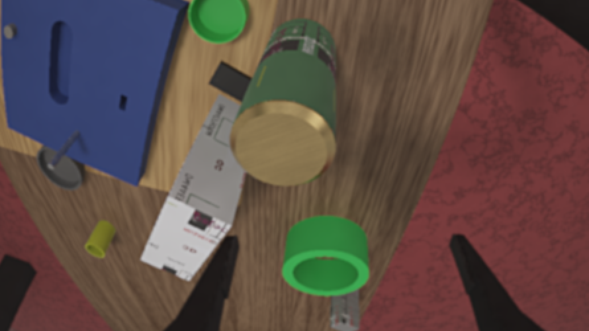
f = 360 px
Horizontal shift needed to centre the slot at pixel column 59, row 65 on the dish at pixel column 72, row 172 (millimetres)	160
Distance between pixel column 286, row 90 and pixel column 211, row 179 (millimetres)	102
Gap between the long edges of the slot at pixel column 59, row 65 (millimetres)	25
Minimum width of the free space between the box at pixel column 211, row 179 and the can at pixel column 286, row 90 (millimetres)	49
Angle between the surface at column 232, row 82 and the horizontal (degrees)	0
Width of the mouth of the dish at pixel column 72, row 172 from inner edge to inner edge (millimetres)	64
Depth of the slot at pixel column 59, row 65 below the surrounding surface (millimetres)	15
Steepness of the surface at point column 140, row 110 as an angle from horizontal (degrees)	0
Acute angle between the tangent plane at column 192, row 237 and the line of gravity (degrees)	90
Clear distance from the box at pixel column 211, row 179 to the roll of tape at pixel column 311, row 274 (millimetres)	103
